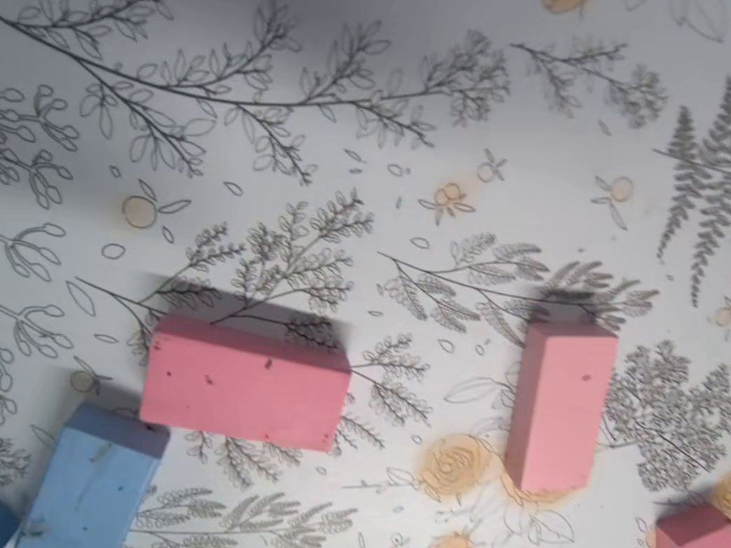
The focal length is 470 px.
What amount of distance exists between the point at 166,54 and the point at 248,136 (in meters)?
0.028

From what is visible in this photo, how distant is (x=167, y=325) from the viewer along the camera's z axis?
14.6cm

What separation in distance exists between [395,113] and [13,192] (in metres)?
0.111

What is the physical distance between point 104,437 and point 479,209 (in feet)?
0.451

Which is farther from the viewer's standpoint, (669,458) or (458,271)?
(669,458)

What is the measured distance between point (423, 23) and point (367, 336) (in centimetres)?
9.3

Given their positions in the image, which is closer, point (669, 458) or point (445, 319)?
point (445, 319)

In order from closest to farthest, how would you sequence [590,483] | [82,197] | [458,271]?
[82,197] → [458,271] → [590,483]

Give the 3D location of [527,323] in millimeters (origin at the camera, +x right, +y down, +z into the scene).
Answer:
(61, 18, 173)

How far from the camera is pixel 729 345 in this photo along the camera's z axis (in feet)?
0.615

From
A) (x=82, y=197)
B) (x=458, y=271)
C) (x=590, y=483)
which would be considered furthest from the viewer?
(x=590, y=483)

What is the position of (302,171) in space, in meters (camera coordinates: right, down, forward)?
(-0.019, -0.029, 0.151)

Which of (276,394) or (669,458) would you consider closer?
(276,394)

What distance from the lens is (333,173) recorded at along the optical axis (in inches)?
5.99

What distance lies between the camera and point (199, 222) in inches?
5.89

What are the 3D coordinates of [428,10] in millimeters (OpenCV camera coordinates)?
(19, -72, 147)

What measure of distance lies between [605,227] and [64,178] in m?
0.174

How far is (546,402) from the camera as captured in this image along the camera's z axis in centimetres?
16.4

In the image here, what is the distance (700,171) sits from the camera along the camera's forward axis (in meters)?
0.170

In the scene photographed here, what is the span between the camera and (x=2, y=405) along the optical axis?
15.3 cm

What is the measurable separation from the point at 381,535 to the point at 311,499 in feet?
0.110

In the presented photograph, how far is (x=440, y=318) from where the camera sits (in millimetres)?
167

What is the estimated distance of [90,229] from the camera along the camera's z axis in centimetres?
14.6
